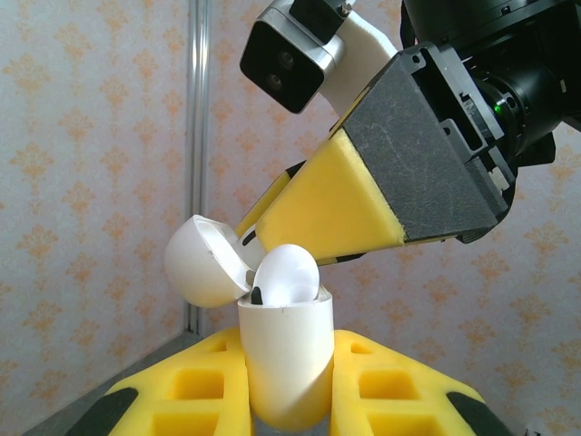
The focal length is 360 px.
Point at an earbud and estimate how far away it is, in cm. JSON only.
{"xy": [287, 272], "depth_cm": 7.9}
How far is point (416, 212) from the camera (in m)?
0.10
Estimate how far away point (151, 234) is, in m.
0.76
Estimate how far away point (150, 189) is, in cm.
73.6
